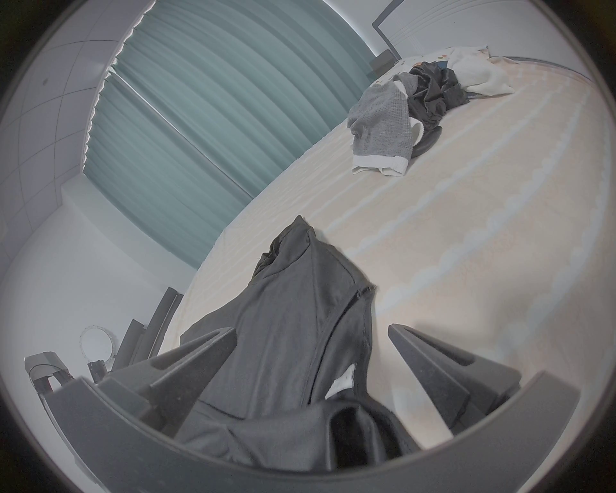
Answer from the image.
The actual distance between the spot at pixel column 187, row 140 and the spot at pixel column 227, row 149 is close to 437 millimetres.
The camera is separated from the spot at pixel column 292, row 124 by 1191 millimetres.
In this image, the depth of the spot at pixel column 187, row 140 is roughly 1179 millimetres.
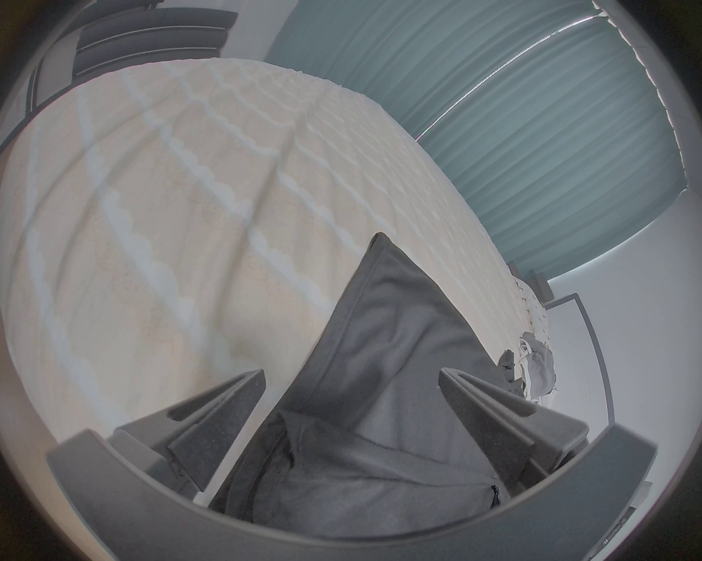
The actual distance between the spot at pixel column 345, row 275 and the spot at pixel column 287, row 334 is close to 77 millimetres.
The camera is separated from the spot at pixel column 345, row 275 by 176 millimetres.
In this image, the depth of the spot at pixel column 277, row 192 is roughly 165 millimetres.
